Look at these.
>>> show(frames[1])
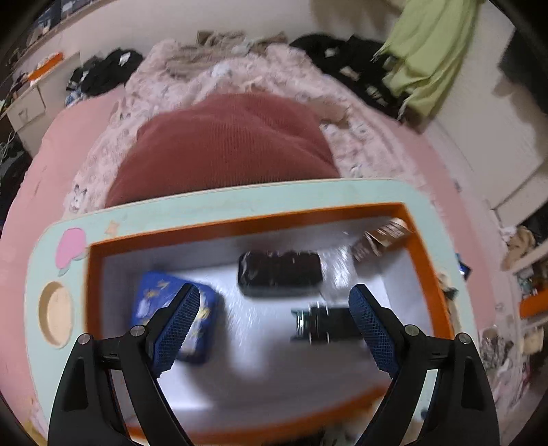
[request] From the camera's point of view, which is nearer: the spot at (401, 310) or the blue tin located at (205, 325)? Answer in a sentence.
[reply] Of the spot at (401, 310) and the blue tin located at (205, 325), the lower depth value goes to the blue tin located at (205, 325).
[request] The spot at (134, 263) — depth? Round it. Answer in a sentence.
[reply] The camera is separated from the spot at (134, 263) by 5 inches.
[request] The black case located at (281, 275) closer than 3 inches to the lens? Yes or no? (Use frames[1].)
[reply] no
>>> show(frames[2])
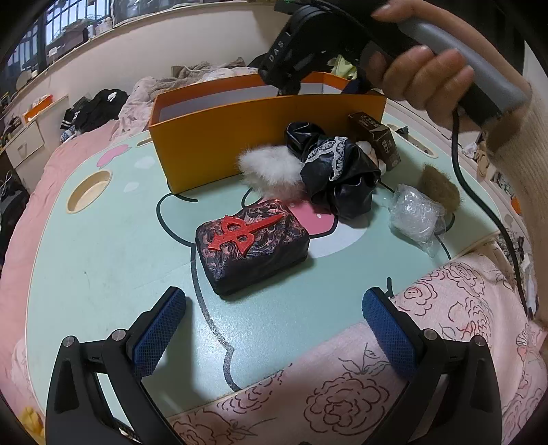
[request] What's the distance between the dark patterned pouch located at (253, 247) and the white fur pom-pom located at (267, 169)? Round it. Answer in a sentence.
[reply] The real-world distance between the dark patterned pouch located at (253, 247) and the white fur pom-pom located at (267, 169) is approximately 3 inches.
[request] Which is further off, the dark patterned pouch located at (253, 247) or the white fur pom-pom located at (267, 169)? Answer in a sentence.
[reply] Of the dark patterned pouch located at (253, 247) and the white fur pom-pom located at (267, 169), the one sitting further away is the white fur pom-pom.
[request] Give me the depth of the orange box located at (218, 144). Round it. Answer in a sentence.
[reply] Looking through the camera, the orange box located at (218, 144) is about 6 inches away.
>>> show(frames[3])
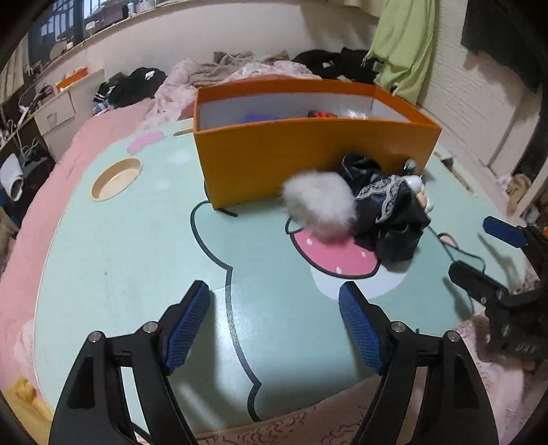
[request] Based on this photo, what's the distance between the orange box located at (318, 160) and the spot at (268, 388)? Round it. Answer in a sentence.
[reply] The real-world distance between the orange box located at (318, 160) and the spot at (268, 388) is approximately 6 inches.
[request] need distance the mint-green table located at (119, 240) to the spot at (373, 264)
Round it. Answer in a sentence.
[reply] The spot at (373, 264) lies at a distance from the mint-green table located at (119, 240) of about 8 inches.
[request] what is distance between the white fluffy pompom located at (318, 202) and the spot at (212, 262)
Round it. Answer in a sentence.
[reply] The direct distance between the white fluffy pompom located at (318, 202) and the spot at (212, 262) works out to 3 inches.
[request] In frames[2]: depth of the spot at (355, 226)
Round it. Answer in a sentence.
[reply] Judging by eye, the spot at (355, 226) is 6 inches from the camera.
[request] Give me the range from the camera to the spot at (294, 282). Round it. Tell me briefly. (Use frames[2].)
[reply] The spot at (294, 282) is at a depth of 5 inches.
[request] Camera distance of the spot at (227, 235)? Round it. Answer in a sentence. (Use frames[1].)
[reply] Relative to the camera, the spot at (227, 235) sits at a depth of 6 inches.
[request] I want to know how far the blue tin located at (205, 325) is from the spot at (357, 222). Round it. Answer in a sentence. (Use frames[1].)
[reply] distance from the blue tin located at (205, 325) to the spot at (357, 222) is roughly 6 inches
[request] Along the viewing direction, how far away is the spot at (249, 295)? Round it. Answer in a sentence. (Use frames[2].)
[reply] Relative to the camera, the spot at (249, 295) sits at a depth of 5 inches.
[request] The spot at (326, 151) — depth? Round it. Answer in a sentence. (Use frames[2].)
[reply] From where the picture was taken, the spot at (326, 151) is about 6 inches away.
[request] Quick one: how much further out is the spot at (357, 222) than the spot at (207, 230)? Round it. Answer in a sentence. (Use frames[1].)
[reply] The spot at (357, 222) is more remote from the camera than the spot at (207, 230) by 1 inch.
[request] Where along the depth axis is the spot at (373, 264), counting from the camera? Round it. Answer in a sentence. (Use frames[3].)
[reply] The spot at (373, 264) has a depth from the camera of 5 inches.
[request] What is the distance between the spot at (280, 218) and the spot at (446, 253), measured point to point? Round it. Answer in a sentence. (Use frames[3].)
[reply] The spot at (280, 218) and the spot at (446, 253) sit about 6 inches from each other.
